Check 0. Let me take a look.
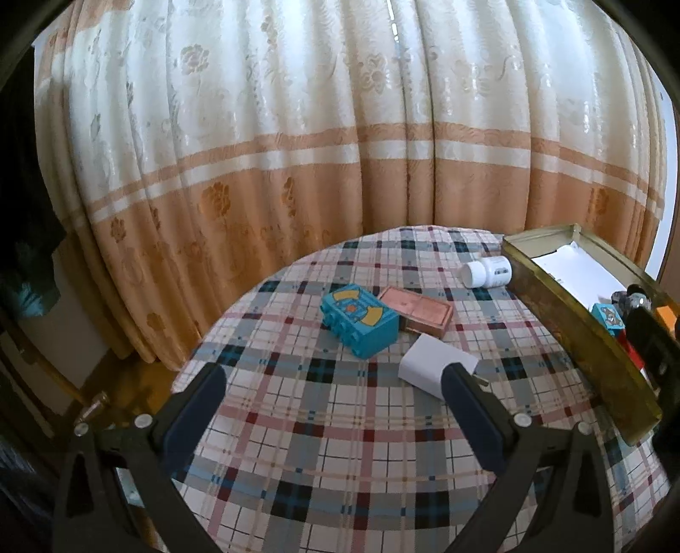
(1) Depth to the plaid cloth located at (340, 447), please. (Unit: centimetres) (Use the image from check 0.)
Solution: 14.7
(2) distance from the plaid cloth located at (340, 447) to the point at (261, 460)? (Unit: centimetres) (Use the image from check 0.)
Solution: 5.2
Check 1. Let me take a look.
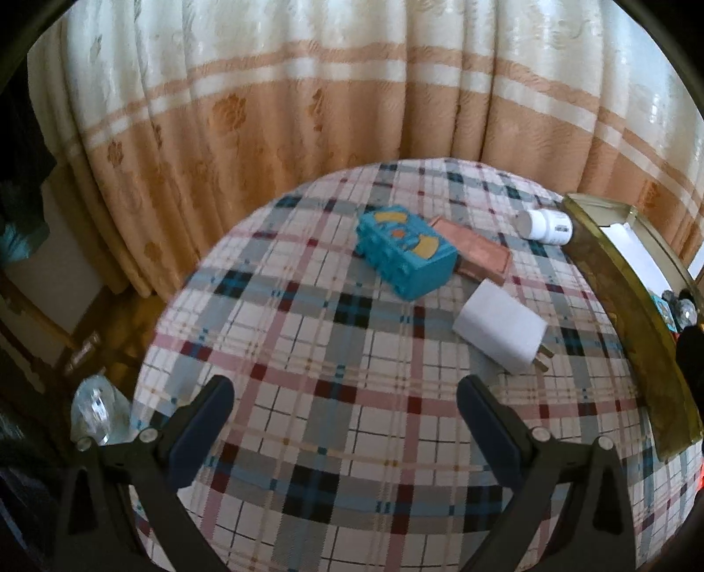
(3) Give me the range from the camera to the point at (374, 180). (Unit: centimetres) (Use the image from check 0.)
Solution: 43.6
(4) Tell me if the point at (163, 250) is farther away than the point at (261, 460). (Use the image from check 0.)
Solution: yep
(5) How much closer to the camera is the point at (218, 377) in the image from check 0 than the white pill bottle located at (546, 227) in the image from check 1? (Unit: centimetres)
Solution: 10.0
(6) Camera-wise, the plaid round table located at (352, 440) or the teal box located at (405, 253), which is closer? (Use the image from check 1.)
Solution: plaid round table
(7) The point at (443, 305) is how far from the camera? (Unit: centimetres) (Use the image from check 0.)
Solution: 23.1
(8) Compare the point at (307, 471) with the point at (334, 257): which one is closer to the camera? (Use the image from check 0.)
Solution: point at (307, 471)
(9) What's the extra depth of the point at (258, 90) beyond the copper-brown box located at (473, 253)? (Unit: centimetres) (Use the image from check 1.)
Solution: 20.1
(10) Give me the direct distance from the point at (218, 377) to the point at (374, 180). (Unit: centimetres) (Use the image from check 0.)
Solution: 43.1
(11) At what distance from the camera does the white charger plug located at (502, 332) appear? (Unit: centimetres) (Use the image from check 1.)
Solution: 12.9
